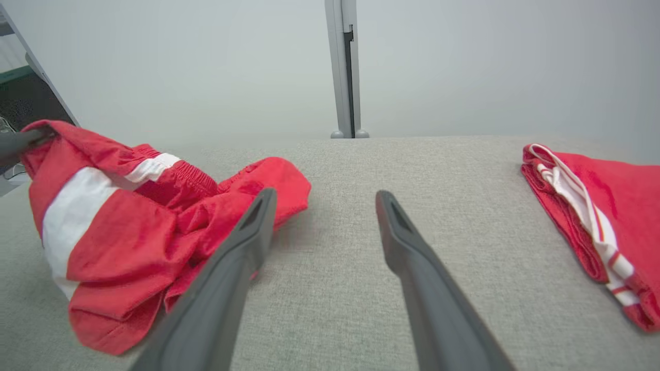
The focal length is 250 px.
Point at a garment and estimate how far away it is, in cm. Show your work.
Position in the image: (154, 221)
Edge pixels: (134, 346), (167, 153)
Size in the image = √((167 - 134)² + (346 - 153)²) = 196 px
Real size ≈ 15.4 cm
Depth = focal length × real size / size in the image = 250 × 15.4 / 196 = 19.6 cm
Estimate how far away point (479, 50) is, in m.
0.529
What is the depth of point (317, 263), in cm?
21.4
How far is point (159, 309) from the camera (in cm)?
18.7
